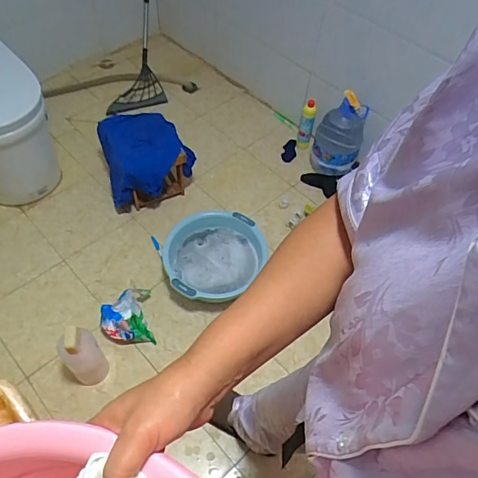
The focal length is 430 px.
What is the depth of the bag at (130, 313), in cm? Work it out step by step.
Edge pixels: (99, 325), (148, 326)
Actual size: about 17.0 cm
Size in the image = sqrt((148 - 99)^2 + (326 - 325)^2) = 49 px
Depth = focal length * actual size / size in the image = 430 * 17.0 / 49 = 149.2 cm
